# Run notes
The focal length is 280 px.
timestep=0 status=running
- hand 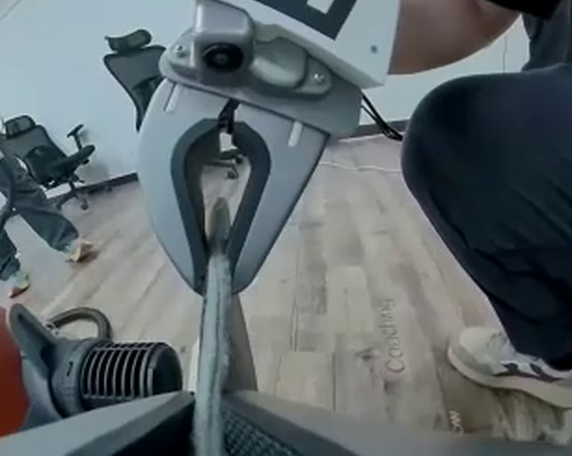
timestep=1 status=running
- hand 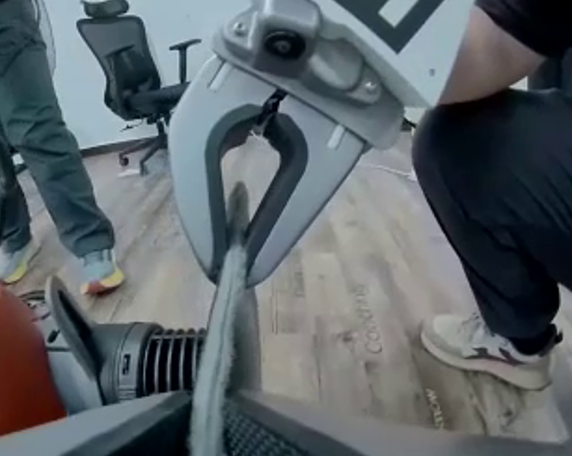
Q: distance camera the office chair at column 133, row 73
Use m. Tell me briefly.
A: Roughly 1.61 m.
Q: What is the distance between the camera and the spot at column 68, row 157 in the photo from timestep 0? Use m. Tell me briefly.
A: Approximately 2.06 m.
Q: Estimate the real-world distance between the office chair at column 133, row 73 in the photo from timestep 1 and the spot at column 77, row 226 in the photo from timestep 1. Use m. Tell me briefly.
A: My estimate is 1.44 m.
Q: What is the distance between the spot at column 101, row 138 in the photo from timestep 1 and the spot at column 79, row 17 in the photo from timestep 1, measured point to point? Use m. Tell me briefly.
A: approx 1.10 m
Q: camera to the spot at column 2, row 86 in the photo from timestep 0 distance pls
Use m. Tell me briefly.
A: Maybe 2.00 m.
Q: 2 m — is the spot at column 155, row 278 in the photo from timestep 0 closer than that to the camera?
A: yep
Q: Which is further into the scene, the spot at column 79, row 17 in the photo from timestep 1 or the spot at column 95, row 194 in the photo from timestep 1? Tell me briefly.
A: The spot at column 79, row 17 in the photo from timestep 1 is further away.
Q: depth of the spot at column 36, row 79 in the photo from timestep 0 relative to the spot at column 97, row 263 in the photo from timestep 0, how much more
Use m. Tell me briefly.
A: That's about 0.85 m.
